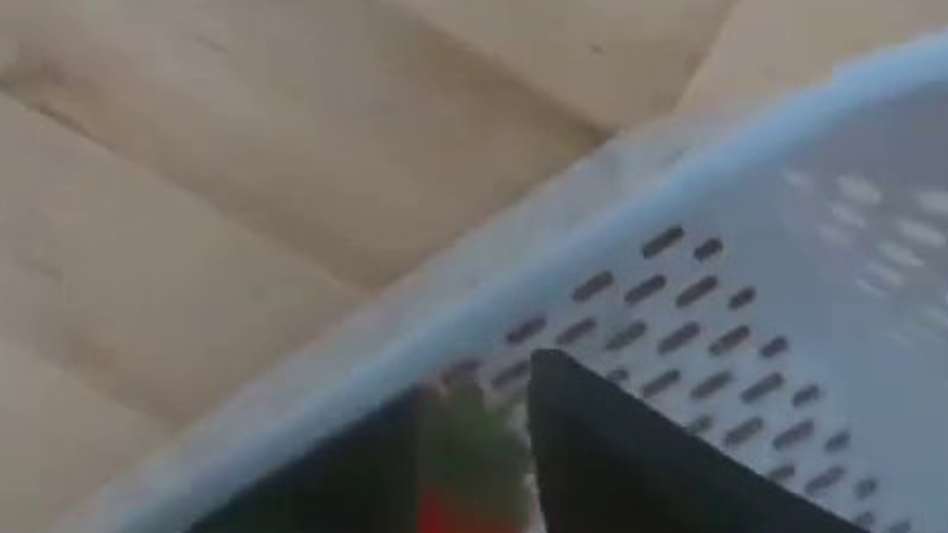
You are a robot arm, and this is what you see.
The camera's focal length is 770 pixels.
1. Distance and direction, both horizontal and vertical, from the gripper's aim to the basket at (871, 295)? In inches, please.
Getting the TCP in line with the basket takes 2.8 inches right and 0.0 inches up.
2. What's the approach-axis offset to the basket from the fingertips? In inches, please.
In the pointing direction, the distance still to close between the jaws and the basket is 1.0 inches.
